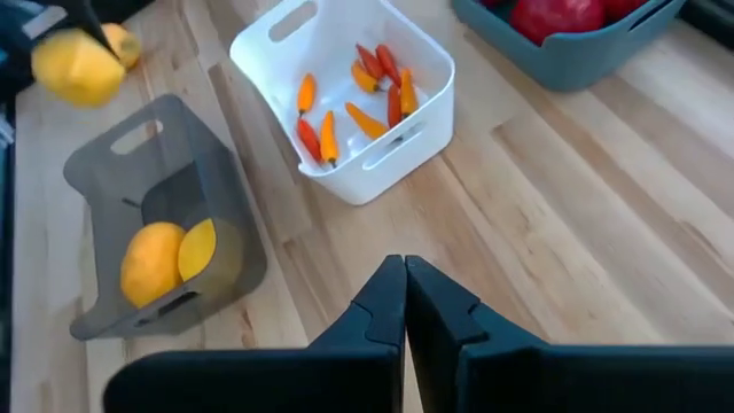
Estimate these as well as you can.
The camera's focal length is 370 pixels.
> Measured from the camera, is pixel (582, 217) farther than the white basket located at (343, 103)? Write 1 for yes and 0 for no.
0
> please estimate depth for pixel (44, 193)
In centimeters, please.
48 centimeters.
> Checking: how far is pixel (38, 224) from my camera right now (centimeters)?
46 centimeters.
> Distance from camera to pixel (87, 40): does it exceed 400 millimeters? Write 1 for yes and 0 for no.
0
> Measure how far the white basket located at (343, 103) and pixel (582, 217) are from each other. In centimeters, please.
24 centimeters.
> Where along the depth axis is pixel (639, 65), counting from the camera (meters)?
0.31 meters.
